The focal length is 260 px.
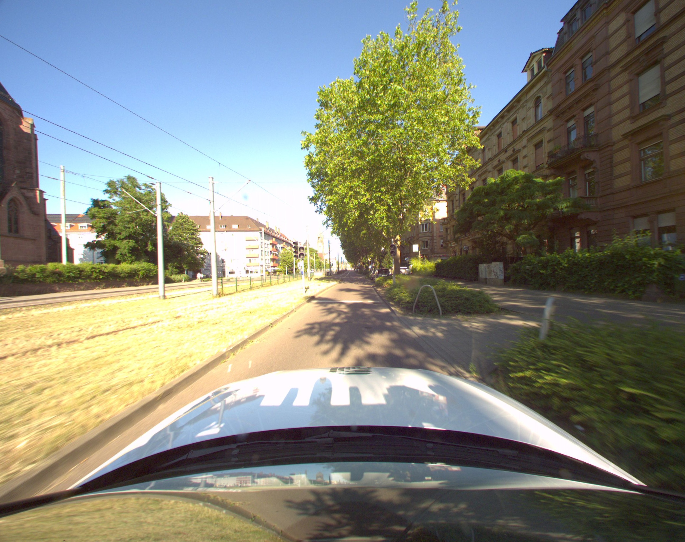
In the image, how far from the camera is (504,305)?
9.13 m

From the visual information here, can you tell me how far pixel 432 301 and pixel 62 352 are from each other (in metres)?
9.22

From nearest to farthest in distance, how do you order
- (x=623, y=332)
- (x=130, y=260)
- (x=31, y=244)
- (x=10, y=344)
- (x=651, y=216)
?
(x=623, y=332), (x=10, y=344), (x=651, y=216), (x=31, y=244), (x=130, y=260)

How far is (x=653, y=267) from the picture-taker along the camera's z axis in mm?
8178

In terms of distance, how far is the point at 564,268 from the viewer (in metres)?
11.4

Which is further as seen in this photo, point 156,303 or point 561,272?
point 156,303

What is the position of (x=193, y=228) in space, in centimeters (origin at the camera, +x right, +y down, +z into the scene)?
(-3915, -1038, 6540)

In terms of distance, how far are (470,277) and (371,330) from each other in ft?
55.2

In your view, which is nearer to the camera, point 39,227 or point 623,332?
point 623,332

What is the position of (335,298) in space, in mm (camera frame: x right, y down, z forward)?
(-596, 1435, 13078)

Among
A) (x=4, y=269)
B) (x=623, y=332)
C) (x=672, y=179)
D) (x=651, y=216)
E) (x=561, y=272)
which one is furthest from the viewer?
(x=4, y=269)

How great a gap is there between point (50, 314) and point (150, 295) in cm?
775

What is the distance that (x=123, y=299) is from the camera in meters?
15.9

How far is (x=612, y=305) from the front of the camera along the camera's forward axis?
797 cm

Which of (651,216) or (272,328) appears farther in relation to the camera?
(651,216)

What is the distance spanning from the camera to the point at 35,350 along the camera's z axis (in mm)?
5302

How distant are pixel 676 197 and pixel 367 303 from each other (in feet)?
51.7

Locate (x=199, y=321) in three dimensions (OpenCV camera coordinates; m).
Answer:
(-4.45, 1.53, 7.70)

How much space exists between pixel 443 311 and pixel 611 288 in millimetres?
6927

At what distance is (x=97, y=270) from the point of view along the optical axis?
1186 inches

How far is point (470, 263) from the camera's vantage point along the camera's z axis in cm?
1993

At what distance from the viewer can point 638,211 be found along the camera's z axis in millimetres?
13983

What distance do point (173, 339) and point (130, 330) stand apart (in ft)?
8.18
